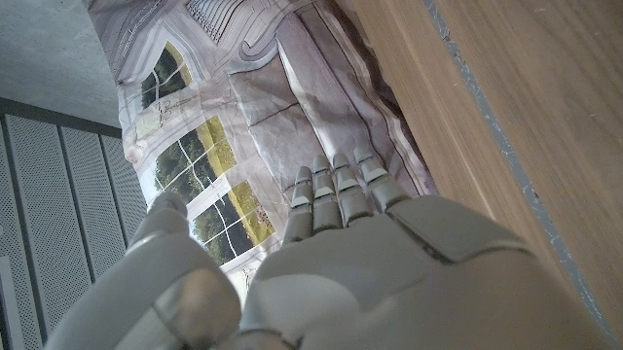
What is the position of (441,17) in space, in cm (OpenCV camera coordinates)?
(17.0, -18.9, 27.4)

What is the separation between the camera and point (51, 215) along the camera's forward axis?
1.032 meters

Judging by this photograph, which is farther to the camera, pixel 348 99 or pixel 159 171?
pixel 159 171

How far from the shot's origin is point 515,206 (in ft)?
0.896

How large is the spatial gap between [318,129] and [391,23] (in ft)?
0.793

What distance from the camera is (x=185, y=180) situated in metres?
0.592

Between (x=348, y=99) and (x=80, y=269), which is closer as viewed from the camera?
(x=348, y=99)

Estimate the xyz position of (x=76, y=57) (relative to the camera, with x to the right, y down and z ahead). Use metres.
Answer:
(-1.055, -0.518, 0.992)

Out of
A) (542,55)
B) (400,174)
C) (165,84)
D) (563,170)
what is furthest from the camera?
(165,84)

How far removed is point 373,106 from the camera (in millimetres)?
543

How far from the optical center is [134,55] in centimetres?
73.5

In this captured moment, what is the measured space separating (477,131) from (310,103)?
1.250ft

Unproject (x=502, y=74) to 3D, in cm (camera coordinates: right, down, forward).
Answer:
(19.7, -9.9, 21.8)

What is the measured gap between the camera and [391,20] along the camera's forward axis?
1.322 feet

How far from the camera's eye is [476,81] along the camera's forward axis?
25.7 cm

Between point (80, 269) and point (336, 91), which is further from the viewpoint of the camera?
point (80, 269)

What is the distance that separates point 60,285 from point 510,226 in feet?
5.279

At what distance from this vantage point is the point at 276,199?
1.848 ft

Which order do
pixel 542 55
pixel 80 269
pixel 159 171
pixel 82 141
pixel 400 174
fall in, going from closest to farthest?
pixel 542 55
pixel 400 174
pixel 159 171
pixel 80 269
pixel 82 141

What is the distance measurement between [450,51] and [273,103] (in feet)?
1.342

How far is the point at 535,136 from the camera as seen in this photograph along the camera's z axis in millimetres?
209

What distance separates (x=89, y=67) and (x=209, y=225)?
3.619ft

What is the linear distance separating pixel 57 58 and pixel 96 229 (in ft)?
2.524
